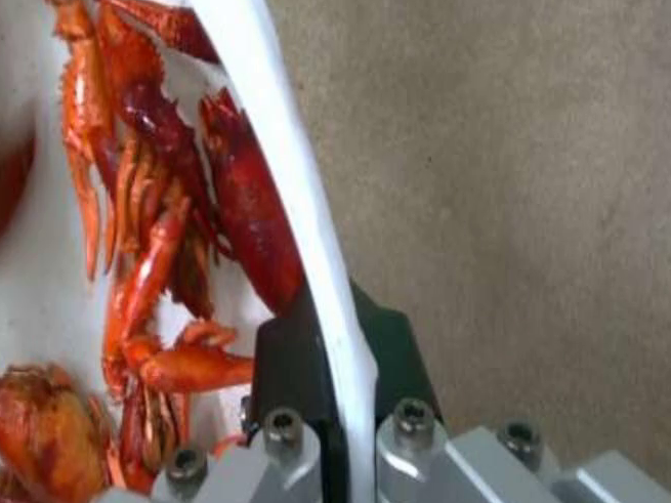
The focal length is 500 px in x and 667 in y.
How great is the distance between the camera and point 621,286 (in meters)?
0.64

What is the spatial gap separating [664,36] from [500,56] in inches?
6.73

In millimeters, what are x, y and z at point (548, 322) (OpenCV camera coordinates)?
(273, 69, 674)

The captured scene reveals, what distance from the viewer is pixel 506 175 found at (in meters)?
0.68

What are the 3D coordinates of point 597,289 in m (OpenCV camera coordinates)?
(0.320, 0.036, 0.648)

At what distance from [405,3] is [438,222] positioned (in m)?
0.23

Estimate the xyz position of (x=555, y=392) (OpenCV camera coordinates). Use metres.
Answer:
(0.286, 0.140, 0.683)

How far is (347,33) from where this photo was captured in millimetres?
738

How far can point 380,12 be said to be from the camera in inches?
28.34

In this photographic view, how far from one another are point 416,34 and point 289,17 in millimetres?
196

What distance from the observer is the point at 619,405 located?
0.66m

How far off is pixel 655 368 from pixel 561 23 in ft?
1.09

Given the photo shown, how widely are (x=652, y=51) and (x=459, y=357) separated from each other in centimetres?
35.6

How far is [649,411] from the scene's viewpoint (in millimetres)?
652

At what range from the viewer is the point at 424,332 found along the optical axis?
734 mm

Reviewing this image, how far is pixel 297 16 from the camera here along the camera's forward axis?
2.501 feet

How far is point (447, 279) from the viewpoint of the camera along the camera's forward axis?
0.72 m

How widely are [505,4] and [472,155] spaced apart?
5.74 inches
